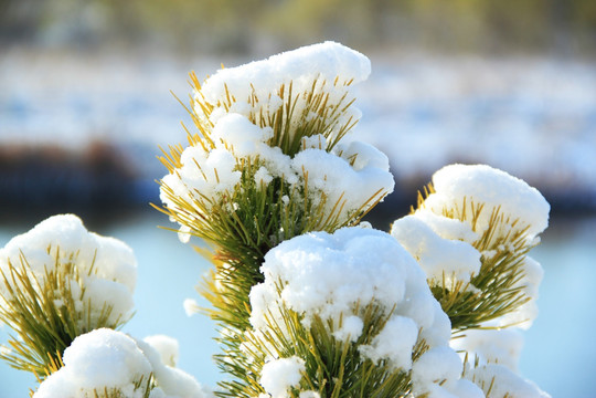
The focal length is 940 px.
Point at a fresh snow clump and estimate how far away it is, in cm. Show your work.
Location: (351, 291)
Edges: (265, 260), (450, 328)
Size in pixels = sqrt((450 - 265)^2 + (328 - 260)^2) = 197 px
Actual size: about 12.5 cm
Depth = focal length * actual size / size in pixels = 940 * 12.5 / 197 = 59.6 cm
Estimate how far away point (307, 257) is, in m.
0.589
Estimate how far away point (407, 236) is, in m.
0.715
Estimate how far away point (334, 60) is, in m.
0.678
